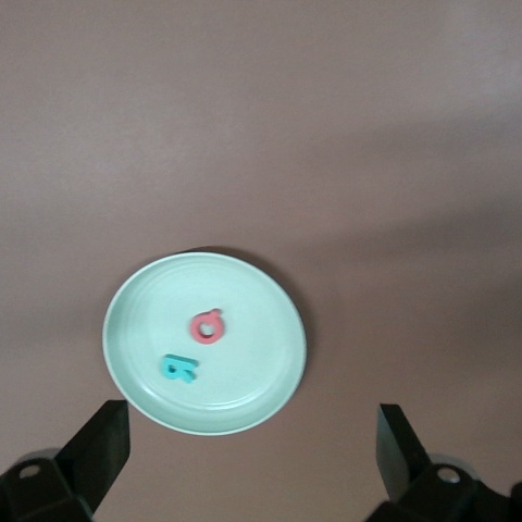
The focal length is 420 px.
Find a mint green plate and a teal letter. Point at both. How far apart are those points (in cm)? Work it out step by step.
Mint green plate: at (256, 381), depth ~ 44.4 cm
Teal letter: at (179, 369), depth ~ 43.8 cm
Offset in the image plane ~ 8.0 cm
Depth offset = 44.4 - 43.8 = 0.6 cm
Straight-line distance = sqrt(offset in the image plane**2 + depth offset**2) = sqrt(8.0**2 + 0.6**2) = 8.0 cm
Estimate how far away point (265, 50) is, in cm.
36.4
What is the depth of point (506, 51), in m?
0.362
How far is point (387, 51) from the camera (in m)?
0.363
